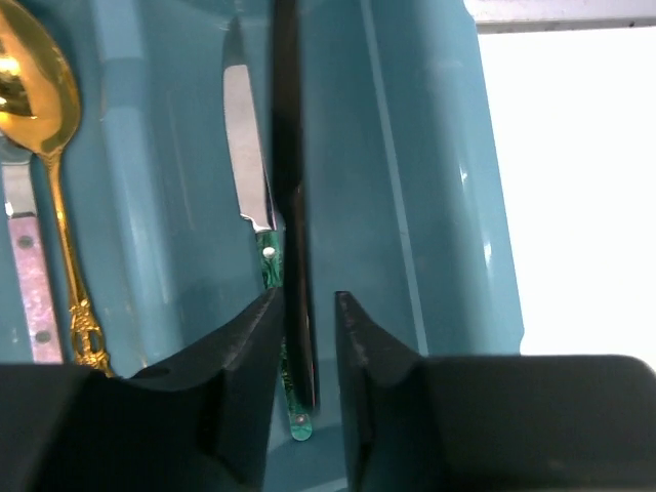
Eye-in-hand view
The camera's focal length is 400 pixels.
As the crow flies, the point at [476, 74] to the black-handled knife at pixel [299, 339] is 5.9 inches.
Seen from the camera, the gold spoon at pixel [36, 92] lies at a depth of 6.8 inches.
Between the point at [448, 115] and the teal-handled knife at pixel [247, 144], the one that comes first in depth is the point at [448, 115].
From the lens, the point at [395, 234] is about 7.9 inches away.
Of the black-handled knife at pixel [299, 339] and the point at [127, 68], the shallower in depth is the point at [127, 68].
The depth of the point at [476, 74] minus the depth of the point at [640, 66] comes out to -5.5 inches.
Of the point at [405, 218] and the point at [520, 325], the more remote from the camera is the point at [405, 218].
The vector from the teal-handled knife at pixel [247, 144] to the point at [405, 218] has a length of 3.6 inches.
